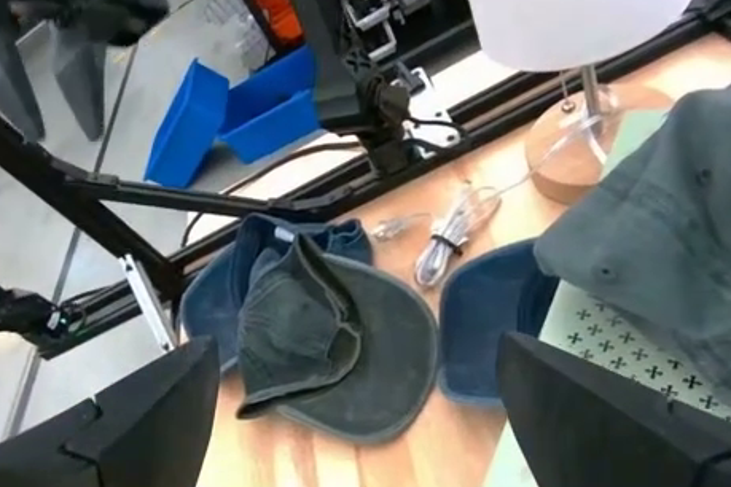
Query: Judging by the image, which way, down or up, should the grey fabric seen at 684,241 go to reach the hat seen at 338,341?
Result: Down
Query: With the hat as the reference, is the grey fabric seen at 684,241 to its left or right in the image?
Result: Right
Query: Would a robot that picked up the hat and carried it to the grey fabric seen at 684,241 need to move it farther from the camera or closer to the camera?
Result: Closer
